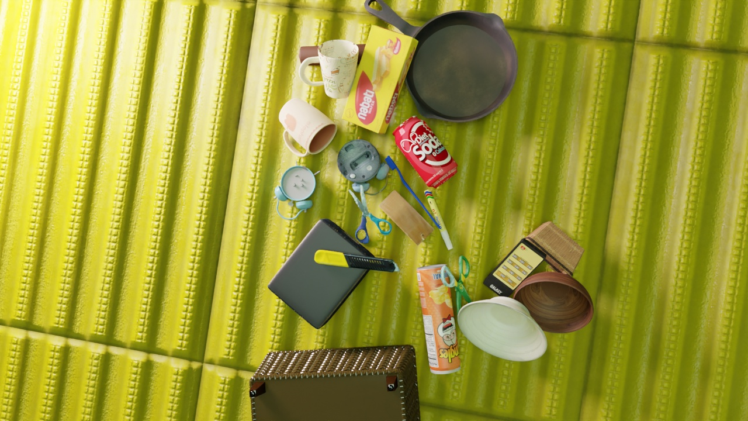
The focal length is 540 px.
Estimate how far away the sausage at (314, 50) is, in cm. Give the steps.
Edges: (298, 54), (362, 54)
True size across the line of sight ≈ 13.6 cm
Apparent size = 362 - 298 = 64 px
Distance = focal length * true size / apparent size = 540 * 13.6 / 64 = 114.8 cm
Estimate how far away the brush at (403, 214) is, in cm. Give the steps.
Edges: (385, 197), (426, 238)
True size across the line of sight ≈ 11.9 cm
Apparent size = sqrt((426 - 385)^2 + (238 - 197)^2) = 58 px
Distance = focal length * true size / apparent size = 540 * 11.9 / 58 = 110.8 cm
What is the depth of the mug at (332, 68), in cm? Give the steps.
Edges: (298, 69), (356, 69)
True size across the line of sight ≈ 11.9 cm
Apparent size = 356 - 298 = 58 px
Distance = focal length * true size / apparent size = 540 * 11.9 / 58 = 110.8 cm
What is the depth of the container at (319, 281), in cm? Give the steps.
Edges: (351, 237), (292, 309)
True size across the line of sight ≈ 19.3 cm
Apparent size = sqrt((351 - 292)^2 + (309 - 237)^2) = 93 px
Distance = focal length * true size / apparent size = 540 * 19.3 / 93 = 112.1 cm
